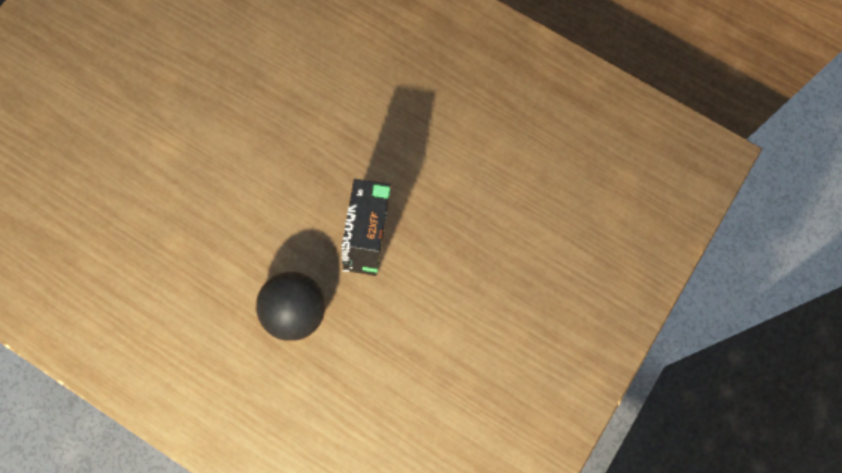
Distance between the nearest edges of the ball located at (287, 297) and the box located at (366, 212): 3.2 cm
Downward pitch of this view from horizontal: 74°
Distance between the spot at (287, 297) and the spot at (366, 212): 10.7 cm
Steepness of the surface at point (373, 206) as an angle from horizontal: 0°
